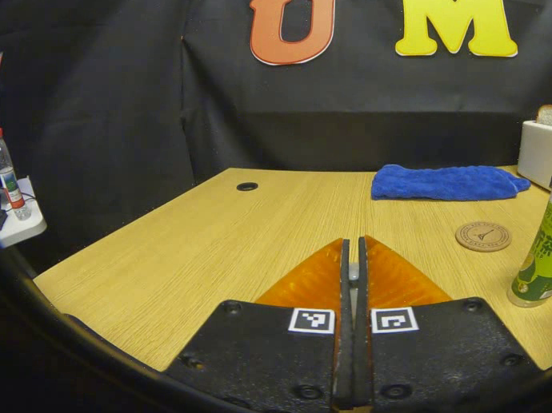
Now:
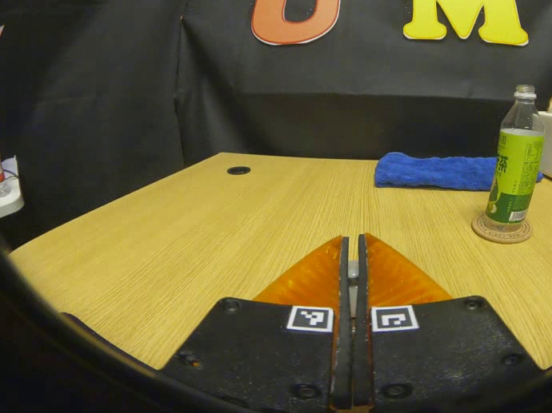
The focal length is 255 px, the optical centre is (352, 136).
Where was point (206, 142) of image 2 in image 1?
[214, 159]
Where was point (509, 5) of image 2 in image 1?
[498, 17]
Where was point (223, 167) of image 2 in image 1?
[232, 183]
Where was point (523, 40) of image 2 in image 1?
[512, 51]
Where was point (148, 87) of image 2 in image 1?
[155, 107]
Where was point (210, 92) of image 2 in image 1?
[215, 110]
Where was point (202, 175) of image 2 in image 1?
[213, 191]
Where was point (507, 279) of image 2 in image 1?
[481, 284]
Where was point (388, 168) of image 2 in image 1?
[383, 181]
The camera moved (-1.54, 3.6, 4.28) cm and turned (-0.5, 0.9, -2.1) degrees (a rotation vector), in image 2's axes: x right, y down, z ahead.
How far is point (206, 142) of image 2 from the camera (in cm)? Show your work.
Match in image 1: (214, 159)
Lens distortion: too large to triangulate
Depth ~ 73.5 cm
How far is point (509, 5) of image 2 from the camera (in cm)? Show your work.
Match in image 1: (498, 17)
Lens distortion: too large to triangulate
Depth ~ 50.2 cm
